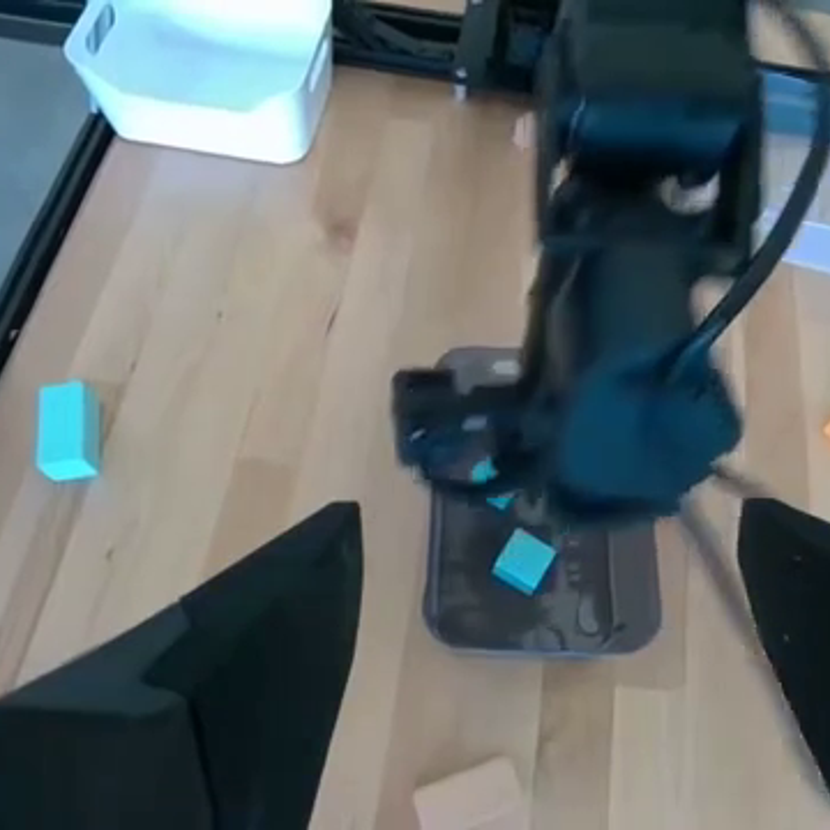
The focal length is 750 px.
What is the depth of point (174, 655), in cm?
6.3
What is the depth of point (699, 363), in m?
0.249
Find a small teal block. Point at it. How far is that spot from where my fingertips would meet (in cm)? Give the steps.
Where the fingertips would meet: at (558, 538), depth ≈ 10.9 cm
Small teal block: at (68, 425), depth ≈ 51.8 cm
Ahead = object depth − fingertip depth = 51.8 − 10.9 = 40.9 cm
Right of the fingertips ≈ -30.3 cm
Down from the fingertips ≈ -0.8 cm
Straight-line distance = √(ahead² + right² + down²) = √(40.9² + (-30.3)² + (-0.8)²) = 50.9 cm
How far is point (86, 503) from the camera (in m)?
0.525
